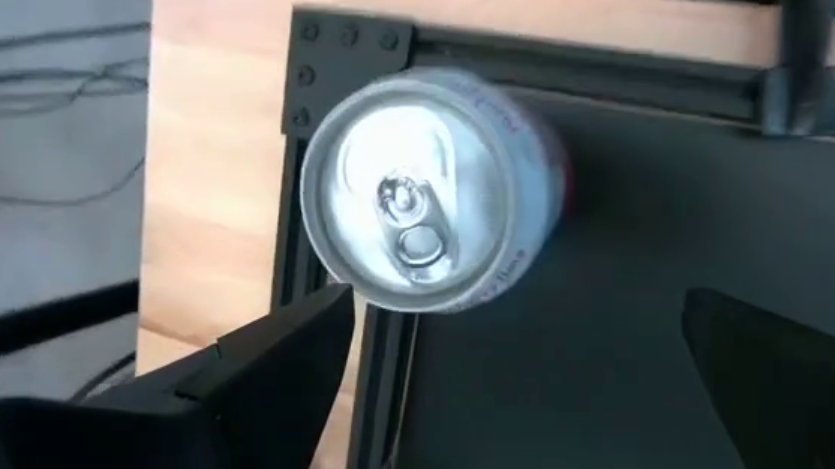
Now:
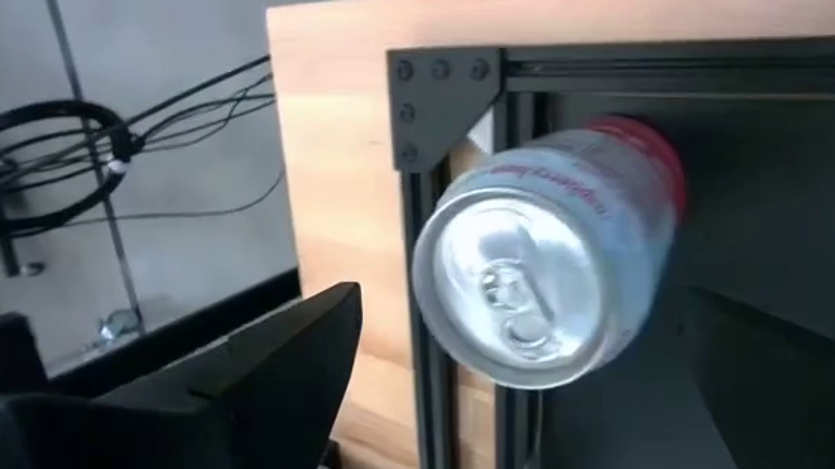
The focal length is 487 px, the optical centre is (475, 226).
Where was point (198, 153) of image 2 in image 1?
[25, 138]
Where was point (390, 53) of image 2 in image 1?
[297, 10]
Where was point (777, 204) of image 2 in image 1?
[647, 210]
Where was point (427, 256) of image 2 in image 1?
[319, 164]
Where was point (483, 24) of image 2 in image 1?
[398, 4]
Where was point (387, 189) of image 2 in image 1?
[268, 160]
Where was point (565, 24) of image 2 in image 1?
[478, 17]
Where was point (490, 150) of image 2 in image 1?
hidden
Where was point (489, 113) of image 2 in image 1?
hidden
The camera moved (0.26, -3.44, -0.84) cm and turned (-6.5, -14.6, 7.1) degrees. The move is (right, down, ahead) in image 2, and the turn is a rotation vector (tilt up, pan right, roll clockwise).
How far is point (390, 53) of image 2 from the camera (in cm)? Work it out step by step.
Same point in image 1: (297, 10)
Lens distortion: small
Corrected for the turn = (297, 10) rotated by (6.5, 14.6, -7.1) degrees = (394, -27)
Disparity in y = -27 - 53 = -80 px
Pixels from centre = -27 - 226 = -253 px
Depth = (focal length * move down - pixels from centre * move ahead) / disparity = (487 * (-3.44) - (-253) * (-0.84)) / (-80) = (-1675.28 - 212.52) / (-80) = -1887.8 / (-80) = 23.6 cm
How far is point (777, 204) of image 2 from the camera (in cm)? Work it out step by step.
Same point in image 1: (647, 210)
Lens distortion: small
Corrected for the turn = (647, 210) rotated by (6.5, 14.6, -7.1) degrees = (800, 115)
Disparity in y = 115 - 204 = -89 px
Pixels from centre = 115 - 226 = -111 px
Depth = (focal length * move down - pixels from centre * move ahead) / disparity = (487 * (-3.44) - (-111) * (-0.84)) / (-89) = (-1675.28 - 93.24) / (-89) = -1768.52 / (-89) = 19.9 cm
